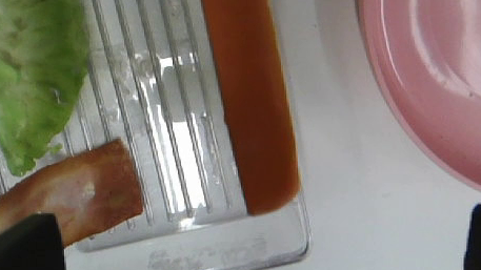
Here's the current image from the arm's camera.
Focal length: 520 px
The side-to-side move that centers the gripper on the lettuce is 11.5 cm left.
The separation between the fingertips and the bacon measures 18.3 cm.
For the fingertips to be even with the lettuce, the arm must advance 14.2 cm.
